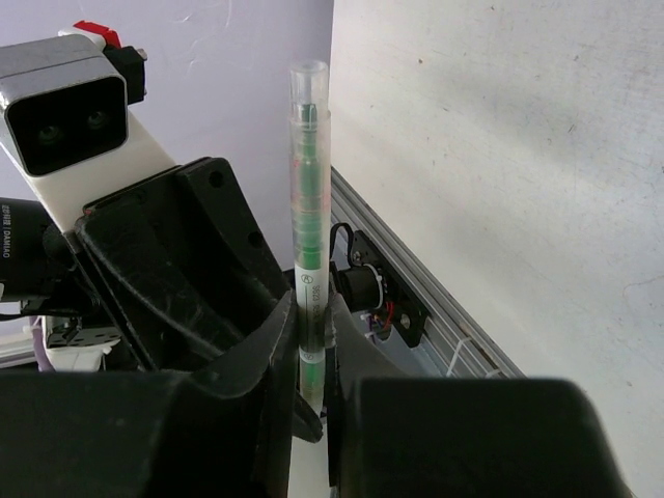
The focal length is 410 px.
Need depth of the green pen at (309,208) from the camera. 12.1cm
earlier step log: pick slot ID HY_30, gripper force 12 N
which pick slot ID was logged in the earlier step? HY_30
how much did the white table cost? can't tell from a photo
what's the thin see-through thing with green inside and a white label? It looks like a pen with a clear barrel and green parts inside.
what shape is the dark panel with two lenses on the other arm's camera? a rounded rectangle
